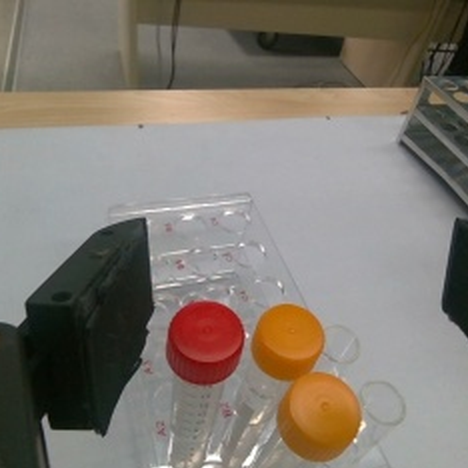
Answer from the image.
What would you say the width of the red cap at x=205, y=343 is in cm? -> 2.0 cm
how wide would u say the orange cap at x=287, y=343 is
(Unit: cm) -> 1.9 cm
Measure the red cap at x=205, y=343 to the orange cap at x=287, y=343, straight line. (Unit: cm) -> 2.5 cm
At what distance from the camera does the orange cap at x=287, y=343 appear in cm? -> 12.5 cm
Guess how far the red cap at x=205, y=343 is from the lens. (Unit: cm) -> 11.4 cm
